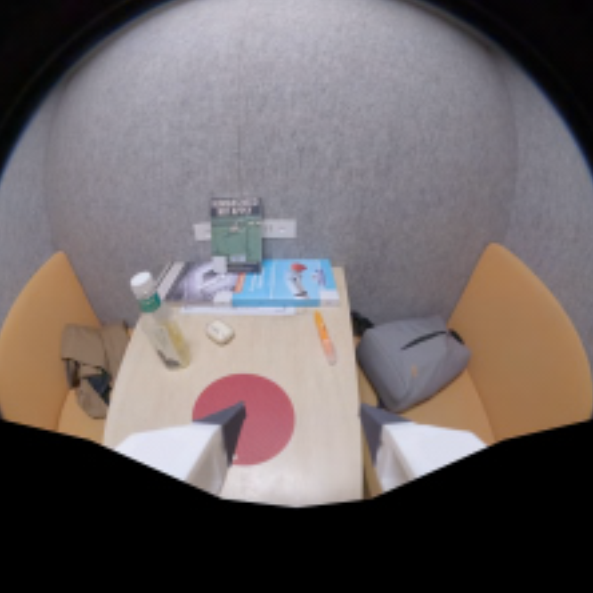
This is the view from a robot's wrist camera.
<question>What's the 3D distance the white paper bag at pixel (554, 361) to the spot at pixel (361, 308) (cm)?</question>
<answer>I'd need a view that shows the white paper bag, and this one doesn't.</answer>
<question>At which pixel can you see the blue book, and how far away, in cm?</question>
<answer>(295, 284), 59.4 cm</answer>
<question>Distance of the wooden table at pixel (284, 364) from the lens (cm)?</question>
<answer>Estimated at 43.3 cm.</answer>
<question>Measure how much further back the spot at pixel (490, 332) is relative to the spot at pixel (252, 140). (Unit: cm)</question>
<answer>12.6 cm more distance.</answer>
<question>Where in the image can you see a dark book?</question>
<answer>(236, 233)</answer>
